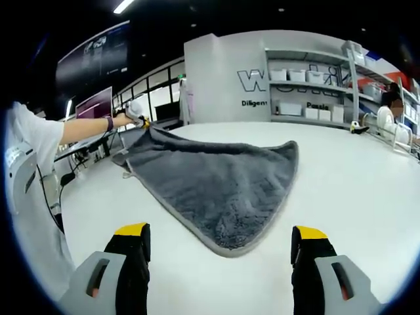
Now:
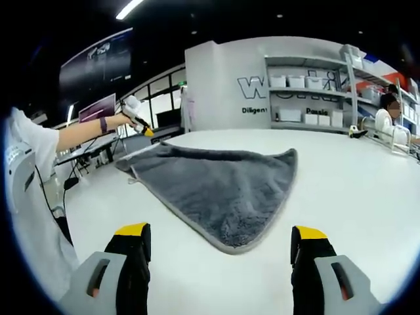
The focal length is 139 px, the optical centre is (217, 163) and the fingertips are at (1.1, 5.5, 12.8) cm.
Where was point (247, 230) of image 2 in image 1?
[245, 230]
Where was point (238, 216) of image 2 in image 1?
[235, 214]
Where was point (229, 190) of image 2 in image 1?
[226, 185]
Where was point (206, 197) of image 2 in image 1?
[202, 193]
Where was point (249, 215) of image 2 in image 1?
[247, 214]
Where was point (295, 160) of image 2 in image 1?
[296, 154]
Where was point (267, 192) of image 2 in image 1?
[267, 188]
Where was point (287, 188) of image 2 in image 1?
[288, 184]
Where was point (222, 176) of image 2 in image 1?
[219, 170]
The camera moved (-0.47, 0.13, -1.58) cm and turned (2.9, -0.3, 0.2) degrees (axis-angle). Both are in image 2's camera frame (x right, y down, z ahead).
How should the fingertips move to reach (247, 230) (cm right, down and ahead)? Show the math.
In image 1: (245, 230)
Lens distortion: small
With the camera's turn undone = (245, 230) rotated by (-2.9, 0.3, -0.2) degrees = (247, 239)
Parallax in y = 239 − 230 = 9 px, too small to triangulate
Depth by eye ≈ 15.9 cm
Right of the camera ≈ 3.8 cm
Down from the camera ≈ 8.5 cm
From the fingertips = (right, down, depth) − fingertips = (3.8, 8.5, 15.9) − (1.1, 5.5, 12.8) = (2.7, 3.0, 3.1) cm
Between the fingers? no
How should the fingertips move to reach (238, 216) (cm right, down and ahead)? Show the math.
In image 1: (235, 214)
Lens distortion: small
With the camera's turn undone = (235, 214) rotated by (-2.9, 0.3, -0.2) degrees = (236, 222)
Parallax in y = 222 − 216 = 6 px, too small to triangulate
Depth by eye ≈ 18.6 cm
Right of the camera ≈ 2.9 cm
Down from the camera ≈ 7.5 cm
From the fingertips = (right, down, depth) − fingertips = (2.9, 7.5, 18.6) − (1.1, 5.5, 12.8) = (1.8, 2.0, 5.8) cm
Between the fingers? no
